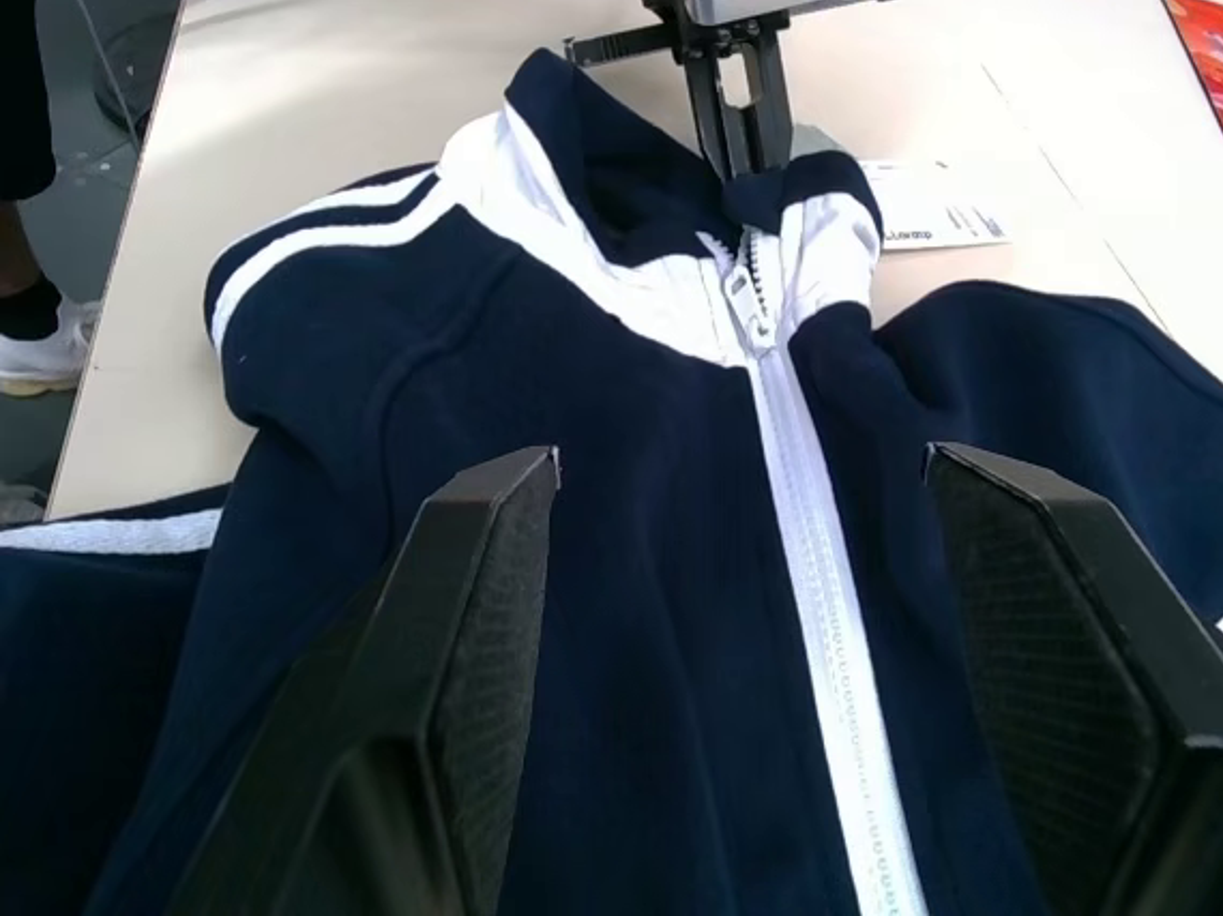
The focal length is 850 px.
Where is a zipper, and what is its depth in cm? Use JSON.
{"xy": [799, 475], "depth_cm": 21.3}
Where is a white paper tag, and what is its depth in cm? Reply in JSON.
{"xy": [927, 209], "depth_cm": 36.4}
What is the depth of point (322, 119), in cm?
31.9
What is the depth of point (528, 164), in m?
0.252
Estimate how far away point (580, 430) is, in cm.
20.9
